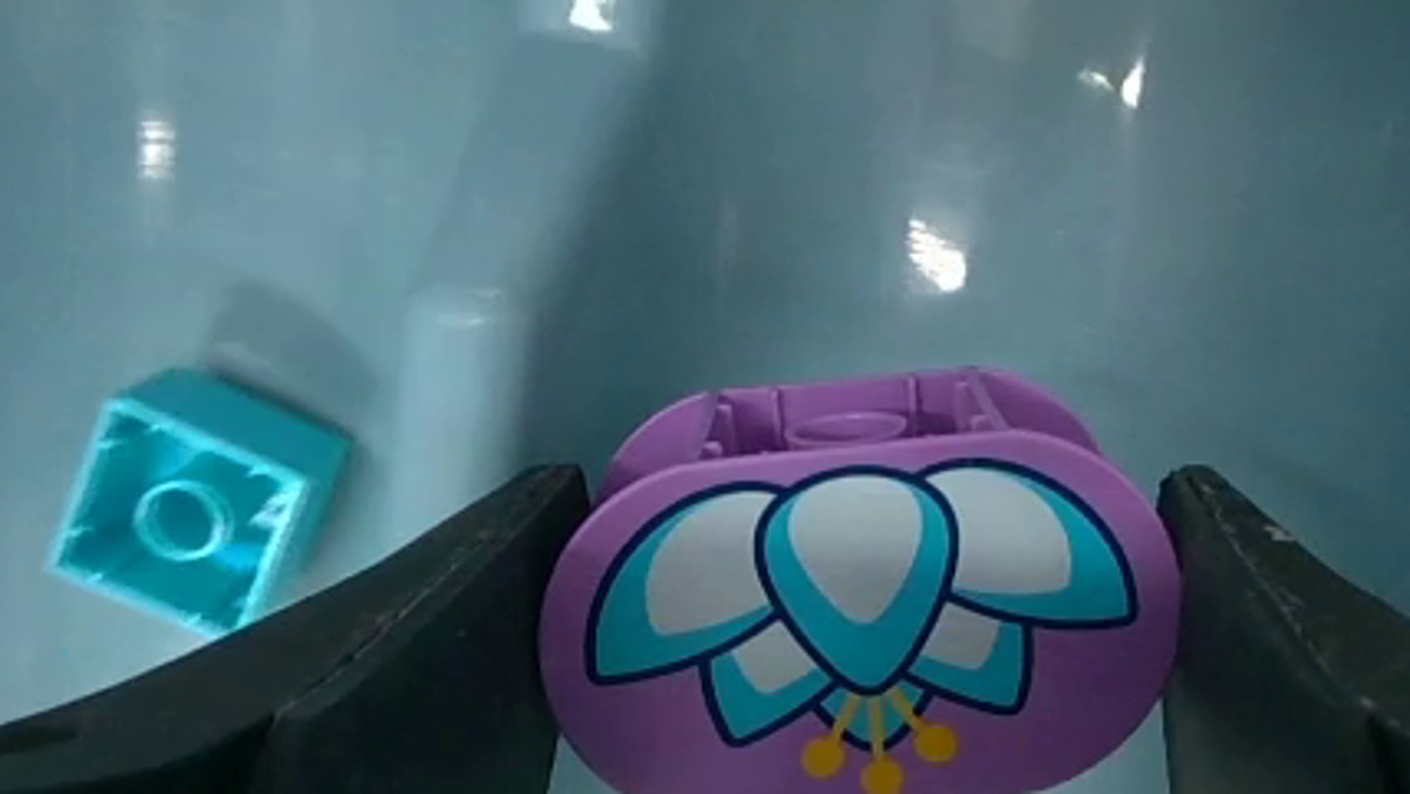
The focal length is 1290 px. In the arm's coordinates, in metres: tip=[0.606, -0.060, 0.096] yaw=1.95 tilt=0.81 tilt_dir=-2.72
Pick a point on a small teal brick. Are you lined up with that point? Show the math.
Small teal brick: at (205, 482)
Spot straight below the gripper: (852, 500)
Offset right in the image ≈ -0.106 m
Offset up in the image ≈ -0.007 m
Image right, in the arm's axes = (cos(yaw), sin(yaw)) = (cos(1.95), sin(1.95)) = (-0.370, 0.929)
Image up, in the arm's axes = (-sin(yaw), cos(yaw)) = (-0.929, -0.370)
Move = offset right * image right + offset up * image up = -0.106 * (-0.370, 0.929) + (-0.007) * (-0.929, -0.370) = (0.046, -0.096) m
New position = tip + move = (0.606, -0.060) + (0.046, -0.096) = (0.652, -0.156) m
Length of the move = sqrt(0.046^2 + (-0.096)^2) = 0.106 m
Lined up (within 0.02 m)? 0.106 >= 0.02, so no
